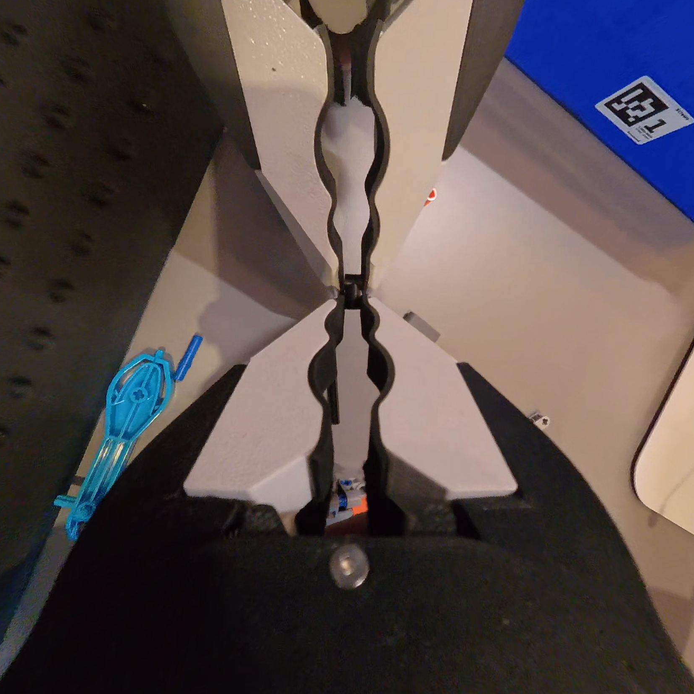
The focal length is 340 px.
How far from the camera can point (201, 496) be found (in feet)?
0.211

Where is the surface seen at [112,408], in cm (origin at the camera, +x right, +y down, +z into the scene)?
(-10.9, 2.8, 16.2)

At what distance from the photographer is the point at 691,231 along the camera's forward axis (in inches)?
9.39

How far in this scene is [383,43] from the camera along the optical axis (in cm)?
8.8

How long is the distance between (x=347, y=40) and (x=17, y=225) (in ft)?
0.483

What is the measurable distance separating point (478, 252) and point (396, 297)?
60 mm

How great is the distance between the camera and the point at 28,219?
136 millimetres

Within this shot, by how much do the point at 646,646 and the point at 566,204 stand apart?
0.238 meters

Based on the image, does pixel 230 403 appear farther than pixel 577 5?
No

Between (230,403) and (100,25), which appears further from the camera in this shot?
(100,25)

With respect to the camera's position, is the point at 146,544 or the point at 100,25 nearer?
the point at 146,544

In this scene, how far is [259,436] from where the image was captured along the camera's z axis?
0.074 metres

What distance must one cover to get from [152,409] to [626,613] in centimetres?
17.8

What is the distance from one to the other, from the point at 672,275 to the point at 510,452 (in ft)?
0.897

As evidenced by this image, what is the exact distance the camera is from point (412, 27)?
3.38 inches

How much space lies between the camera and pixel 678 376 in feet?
0.813

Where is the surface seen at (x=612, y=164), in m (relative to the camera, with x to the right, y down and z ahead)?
(0.178, -0.122, 0.218)

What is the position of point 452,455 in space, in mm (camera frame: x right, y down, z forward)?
(22, 22, 71)

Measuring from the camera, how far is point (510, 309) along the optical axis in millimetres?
213

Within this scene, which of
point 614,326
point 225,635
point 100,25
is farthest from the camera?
point 614,326

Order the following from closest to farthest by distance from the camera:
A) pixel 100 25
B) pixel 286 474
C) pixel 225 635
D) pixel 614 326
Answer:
pixel 225 635 < pixel 286 474 < pixel 100 25 < pixel 614 326

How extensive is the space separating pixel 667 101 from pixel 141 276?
0.921ft

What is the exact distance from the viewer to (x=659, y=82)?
16.2 centimetres
